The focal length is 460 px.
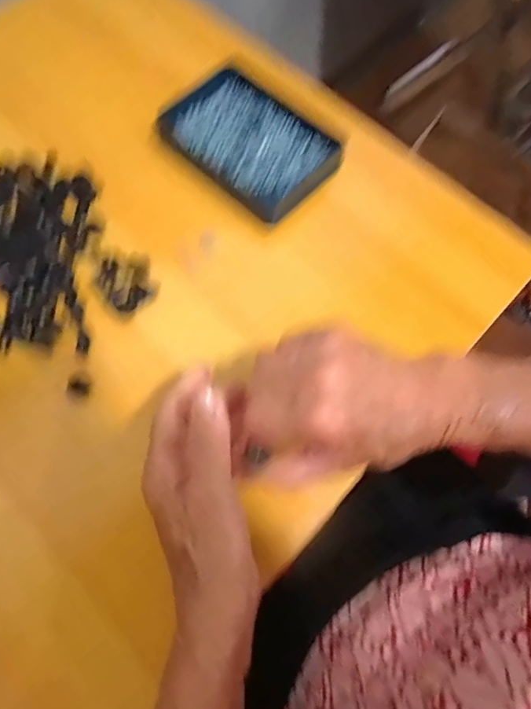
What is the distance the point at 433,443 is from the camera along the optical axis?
0.887 ft

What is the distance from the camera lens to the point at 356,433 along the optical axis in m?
0.25

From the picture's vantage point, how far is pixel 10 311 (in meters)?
0.36

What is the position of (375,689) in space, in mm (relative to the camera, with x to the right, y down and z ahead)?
(64, 197, 269)

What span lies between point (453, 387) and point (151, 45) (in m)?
0.44

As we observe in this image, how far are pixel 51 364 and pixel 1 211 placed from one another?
6.02 inches

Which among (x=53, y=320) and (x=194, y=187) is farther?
(x=194, y=187)

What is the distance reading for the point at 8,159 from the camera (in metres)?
0.42

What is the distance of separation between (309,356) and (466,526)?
0.742 ft

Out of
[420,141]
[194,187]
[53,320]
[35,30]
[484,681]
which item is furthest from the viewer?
[420,141]

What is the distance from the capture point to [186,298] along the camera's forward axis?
1.270 feet

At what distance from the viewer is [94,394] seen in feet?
1.16

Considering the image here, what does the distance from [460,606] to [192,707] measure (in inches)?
6.83

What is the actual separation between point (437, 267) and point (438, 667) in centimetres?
30.2

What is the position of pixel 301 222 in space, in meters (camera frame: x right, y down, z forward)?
(0.032, -0.119, 0.421)

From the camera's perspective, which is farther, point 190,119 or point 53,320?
point 190,119

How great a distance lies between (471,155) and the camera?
809 millimetres

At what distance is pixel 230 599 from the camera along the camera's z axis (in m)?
0.23

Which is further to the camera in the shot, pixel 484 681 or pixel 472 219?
pixel 472 219

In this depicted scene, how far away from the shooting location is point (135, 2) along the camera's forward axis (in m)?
0.49

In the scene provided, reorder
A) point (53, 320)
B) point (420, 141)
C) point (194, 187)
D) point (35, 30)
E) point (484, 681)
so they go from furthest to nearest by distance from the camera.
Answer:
1. point (420, 141)
2. point (35, 30)
3. point (194, 187)
4. point (53, 320)
5. point (484, 681)

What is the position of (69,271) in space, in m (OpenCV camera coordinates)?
(-0.166, -0.070, 0.383)

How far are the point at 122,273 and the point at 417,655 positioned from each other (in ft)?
1.13
